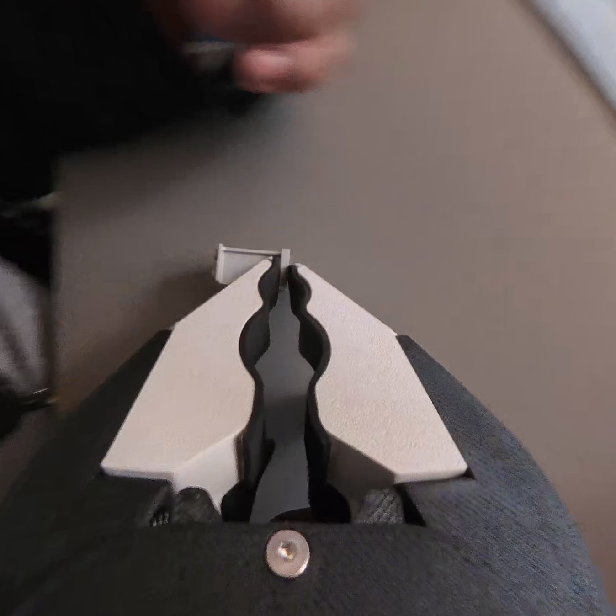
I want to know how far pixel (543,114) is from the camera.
Approximately 5.9 inches.
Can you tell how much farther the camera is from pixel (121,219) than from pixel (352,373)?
It's 3.7 inches deeper.
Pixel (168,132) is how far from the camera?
About 7.2 inches from the camera.
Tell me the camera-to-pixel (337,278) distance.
Estimated at 6.1 inches.
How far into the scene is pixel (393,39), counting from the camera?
Roughly 6.6 inches.
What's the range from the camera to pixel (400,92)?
Somewhere near 6.4 inches.
